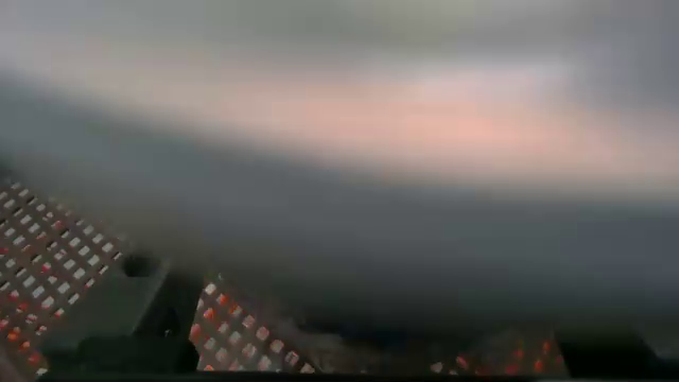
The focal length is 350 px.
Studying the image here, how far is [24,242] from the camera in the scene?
0.868ft

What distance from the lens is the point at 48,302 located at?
246 millimetres

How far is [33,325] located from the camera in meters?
0.241

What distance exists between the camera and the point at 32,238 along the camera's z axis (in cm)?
26.6

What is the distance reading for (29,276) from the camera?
0.254 meters
